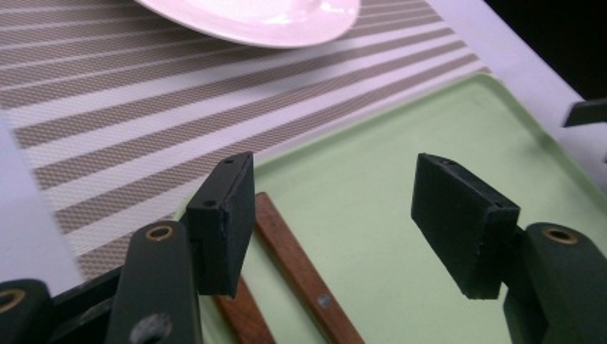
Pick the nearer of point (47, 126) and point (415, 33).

Point (47, 126)

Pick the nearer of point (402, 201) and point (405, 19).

Point (402, 201)

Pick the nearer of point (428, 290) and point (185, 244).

Point (185, 244)

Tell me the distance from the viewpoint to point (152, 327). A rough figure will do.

About 0.05 m

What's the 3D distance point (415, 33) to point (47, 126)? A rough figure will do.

About 0.35 m

